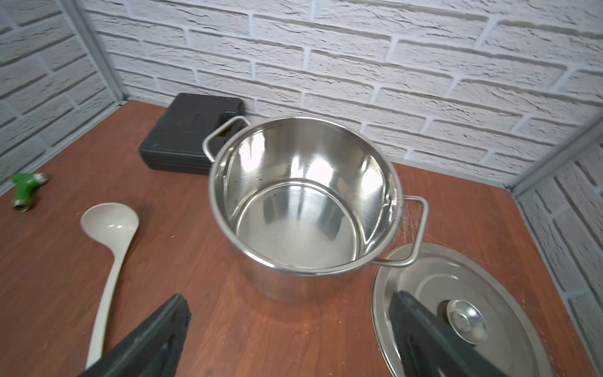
Tell me how much farther the gripper must advance to line up with the steel lid. (Unit: m) A rough figure will do. Answer in JSON. -> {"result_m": 0.21}
Tell me how much farther the gripper must advance to line up with the shiny steel pot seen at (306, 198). (Unit: m) A rough figure will do. Answer in JSON. -> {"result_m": 0.33}
L/R offset to the shiny steel pot from the tips (m)? A rough figure will do. Answer in JSON. Count right as positive. -> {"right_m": 0.02}
Where does the steel lid sit laterally compared with the fingertips (m)? A rough figure will do. Answer in JSON. Positive means right. -> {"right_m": 0.27}
